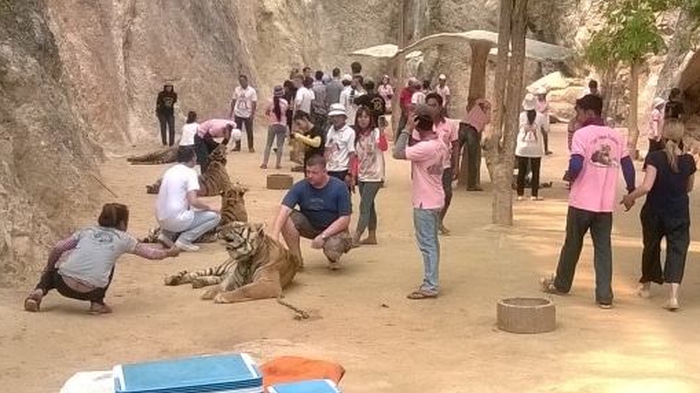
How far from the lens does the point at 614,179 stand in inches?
324

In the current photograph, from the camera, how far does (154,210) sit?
12605 mm

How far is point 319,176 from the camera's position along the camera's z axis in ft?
31.5

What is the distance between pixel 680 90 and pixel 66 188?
11893 mm

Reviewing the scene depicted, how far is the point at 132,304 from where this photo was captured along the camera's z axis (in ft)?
28.7

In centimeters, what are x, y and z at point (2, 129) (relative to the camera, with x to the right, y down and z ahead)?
(-339, -65, 1016)

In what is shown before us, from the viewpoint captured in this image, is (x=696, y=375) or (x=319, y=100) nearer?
(x=696, y=375)

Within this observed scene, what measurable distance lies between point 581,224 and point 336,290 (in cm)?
229

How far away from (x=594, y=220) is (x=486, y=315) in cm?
122

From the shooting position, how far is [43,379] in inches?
258

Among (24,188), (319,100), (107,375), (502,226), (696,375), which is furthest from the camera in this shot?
(319,100)

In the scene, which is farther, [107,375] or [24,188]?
[24,188]

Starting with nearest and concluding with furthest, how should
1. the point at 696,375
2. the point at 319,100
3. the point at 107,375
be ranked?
the point at 107,375 → the point at 696,375 → the point at 319,100

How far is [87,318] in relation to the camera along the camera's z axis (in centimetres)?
812

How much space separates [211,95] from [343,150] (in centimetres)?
1440

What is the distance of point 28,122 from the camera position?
35.8ft

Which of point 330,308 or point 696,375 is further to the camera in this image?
point 330,308

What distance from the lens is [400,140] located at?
9941mm

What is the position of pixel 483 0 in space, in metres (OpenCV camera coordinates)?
(4.90, -7.18, 36.98)

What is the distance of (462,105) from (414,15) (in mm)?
3546

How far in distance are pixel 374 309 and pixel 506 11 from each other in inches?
220

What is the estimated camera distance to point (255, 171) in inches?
712

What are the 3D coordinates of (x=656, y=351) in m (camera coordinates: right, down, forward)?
(2.22, 1.12, 7.23)
